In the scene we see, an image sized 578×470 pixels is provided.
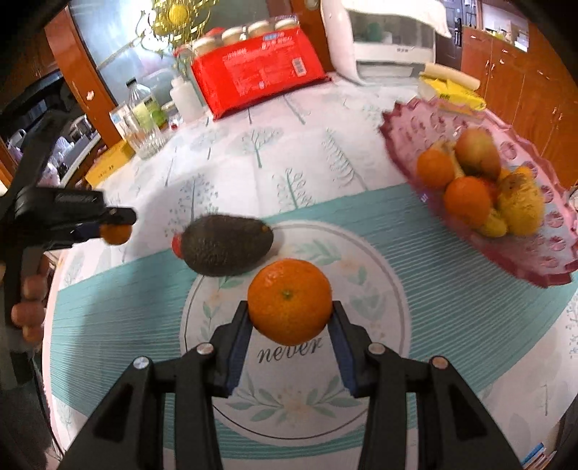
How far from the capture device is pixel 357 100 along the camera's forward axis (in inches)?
13.91

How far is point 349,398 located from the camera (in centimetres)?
13.3

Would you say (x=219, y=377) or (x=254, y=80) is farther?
(x=254, y=80)

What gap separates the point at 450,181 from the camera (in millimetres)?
150

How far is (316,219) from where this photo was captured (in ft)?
0.726

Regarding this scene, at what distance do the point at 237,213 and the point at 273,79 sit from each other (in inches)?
13.84

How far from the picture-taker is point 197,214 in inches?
10.34

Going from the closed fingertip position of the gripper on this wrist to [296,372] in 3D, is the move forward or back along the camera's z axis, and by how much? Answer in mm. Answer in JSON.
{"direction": "forward", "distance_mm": 23}

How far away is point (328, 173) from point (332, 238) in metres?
0.094

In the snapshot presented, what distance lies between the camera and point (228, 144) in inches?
13.40

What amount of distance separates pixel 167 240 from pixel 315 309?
0.229m

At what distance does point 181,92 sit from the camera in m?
0.395

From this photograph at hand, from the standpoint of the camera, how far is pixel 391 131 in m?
0.176

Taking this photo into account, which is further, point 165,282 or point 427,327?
point 165,282

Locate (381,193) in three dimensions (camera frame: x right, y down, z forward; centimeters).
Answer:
(10.1, -6.1, 22.3)

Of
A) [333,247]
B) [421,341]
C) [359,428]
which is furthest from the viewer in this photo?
[333,247]

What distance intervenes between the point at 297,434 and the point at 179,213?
289mm

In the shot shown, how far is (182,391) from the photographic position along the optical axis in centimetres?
5.3

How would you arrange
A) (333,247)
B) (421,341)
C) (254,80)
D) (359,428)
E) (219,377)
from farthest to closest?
(254,80) > (333,247) > (421,341) > (359,428) > (219,377)

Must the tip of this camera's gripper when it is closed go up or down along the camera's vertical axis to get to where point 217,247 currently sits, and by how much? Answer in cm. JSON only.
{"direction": "up", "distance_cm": 3.8}

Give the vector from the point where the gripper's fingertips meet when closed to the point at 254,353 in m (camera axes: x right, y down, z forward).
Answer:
(-0.030, 0.049, 0.036)

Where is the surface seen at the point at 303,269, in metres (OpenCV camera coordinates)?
(0.007, 0.010, 0.108)

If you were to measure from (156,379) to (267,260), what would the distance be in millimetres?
155

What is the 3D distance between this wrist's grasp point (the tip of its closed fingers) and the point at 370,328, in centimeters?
7.3

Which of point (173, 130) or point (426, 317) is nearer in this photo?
point (426, 317)

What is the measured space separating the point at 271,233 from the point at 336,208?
76 millimetres

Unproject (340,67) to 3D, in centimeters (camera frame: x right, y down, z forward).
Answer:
(12.7, -45.3, 40.4)
